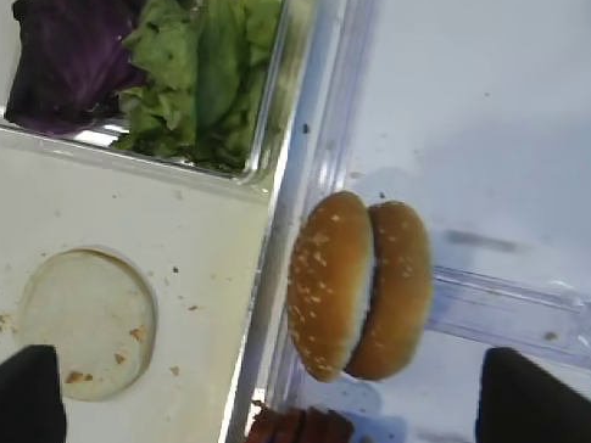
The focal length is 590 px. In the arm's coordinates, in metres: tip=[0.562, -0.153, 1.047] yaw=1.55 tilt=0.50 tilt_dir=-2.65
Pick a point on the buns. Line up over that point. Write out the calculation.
Buns: pixel (356, 286)
Where the gripper would land: (353, 322)
Gap right in the image ~ 0.002 m
Gap up in the image ~ 0.016 m
Image right, in the arm's axes = (cos(yaw), sin(yaw)) = (cos(1.55), sin(1.55)) = (0.021, 1.000)
Image up, in the arm's axes = (-sin(yaw), cos(yaw)) = (-1.000, 0.021)
Move = gap right * image right + gap up * image up = 0.002 * (0.021, 1.000) + 0.016 * (-1.000, 0.021) = (-0.016, 0.002) m
Target = tip + move = (0.562, -0.153) + (-0.016, 0.002) = (0.546, -0.151) m
Distance to move = sqrt((-0.016)**2 + 0.002**2) = 0.016 m
Lined up before the move (within 0.02 m)? 0.016 < 0.02, so yes
